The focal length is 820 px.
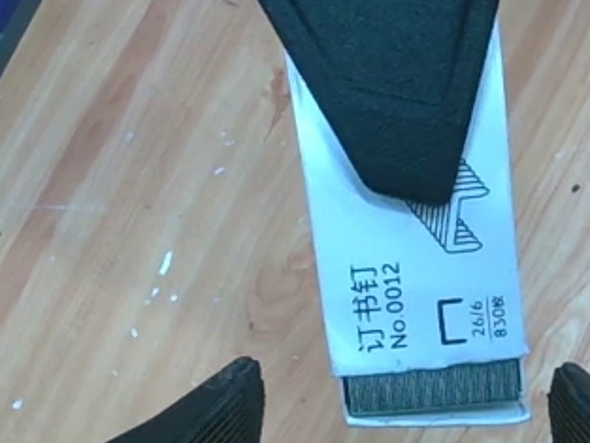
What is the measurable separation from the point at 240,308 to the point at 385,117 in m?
0.17

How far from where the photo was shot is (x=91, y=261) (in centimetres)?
30.4

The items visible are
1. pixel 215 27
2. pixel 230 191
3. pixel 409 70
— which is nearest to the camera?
pixel 409 70

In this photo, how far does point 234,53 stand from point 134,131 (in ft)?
0.15

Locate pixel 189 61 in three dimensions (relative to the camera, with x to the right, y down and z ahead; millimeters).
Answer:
(-39, -60, 322)

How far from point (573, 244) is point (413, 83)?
0.531 feet

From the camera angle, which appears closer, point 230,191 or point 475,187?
point 475,187

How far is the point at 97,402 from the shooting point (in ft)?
0.93

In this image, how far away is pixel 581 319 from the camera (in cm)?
24.5

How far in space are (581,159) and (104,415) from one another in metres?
0.18

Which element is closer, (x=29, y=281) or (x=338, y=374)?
(x=338, y=374)

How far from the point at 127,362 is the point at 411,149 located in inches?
7.70

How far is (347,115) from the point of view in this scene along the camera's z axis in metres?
0.12

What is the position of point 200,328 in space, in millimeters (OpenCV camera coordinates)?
(-31, 37, 282)

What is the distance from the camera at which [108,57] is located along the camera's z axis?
333 mm

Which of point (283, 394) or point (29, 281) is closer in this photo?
point (283, 394)

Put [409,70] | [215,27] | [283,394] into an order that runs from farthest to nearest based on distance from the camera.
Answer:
[215,27] → [283,394] → [409,70]

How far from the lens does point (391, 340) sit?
0.388 ft

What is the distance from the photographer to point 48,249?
0.31 m

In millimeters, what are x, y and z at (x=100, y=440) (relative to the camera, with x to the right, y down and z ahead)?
(-64, 73, 279)

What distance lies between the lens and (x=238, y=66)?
315mm

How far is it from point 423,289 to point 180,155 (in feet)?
0.67

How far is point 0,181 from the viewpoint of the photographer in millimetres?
327
